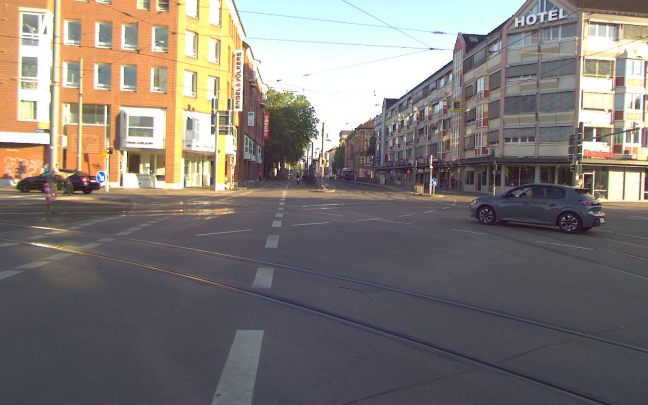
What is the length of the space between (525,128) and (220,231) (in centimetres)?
3928

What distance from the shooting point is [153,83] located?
35.6m

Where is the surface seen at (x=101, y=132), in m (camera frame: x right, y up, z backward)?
(-17.96, 5.43, -34.98)

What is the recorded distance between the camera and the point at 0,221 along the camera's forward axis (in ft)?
37.0

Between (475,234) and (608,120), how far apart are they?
1449 inches

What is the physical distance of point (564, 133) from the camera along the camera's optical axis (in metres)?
40.0

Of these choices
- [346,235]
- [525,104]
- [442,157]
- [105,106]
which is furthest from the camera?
[442,157]

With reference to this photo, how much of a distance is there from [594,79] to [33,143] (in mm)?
48249

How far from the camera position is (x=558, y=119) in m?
40.4

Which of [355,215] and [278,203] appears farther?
[278,203]

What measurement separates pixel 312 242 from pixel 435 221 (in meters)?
6.84

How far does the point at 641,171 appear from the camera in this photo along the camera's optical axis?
4089cm

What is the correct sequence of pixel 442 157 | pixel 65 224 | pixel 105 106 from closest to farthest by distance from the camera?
pixel 65 224, pixel 105 106, pixel 442 157

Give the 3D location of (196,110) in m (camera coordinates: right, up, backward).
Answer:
(-11.01, 7.70, -37.52)

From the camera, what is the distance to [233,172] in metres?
46.4

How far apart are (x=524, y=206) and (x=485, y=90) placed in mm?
37540

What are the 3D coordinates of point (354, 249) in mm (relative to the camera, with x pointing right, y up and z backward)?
(575, -864, -8521)

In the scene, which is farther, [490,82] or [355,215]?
[490,82]

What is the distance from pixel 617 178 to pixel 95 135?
150ft

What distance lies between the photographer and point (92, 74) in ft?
113

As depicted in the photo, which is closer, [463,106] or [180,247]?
[180,247]

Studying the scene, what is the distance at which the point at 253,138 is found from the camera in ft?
216

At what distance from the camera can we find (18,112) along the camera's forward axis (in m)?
33.1
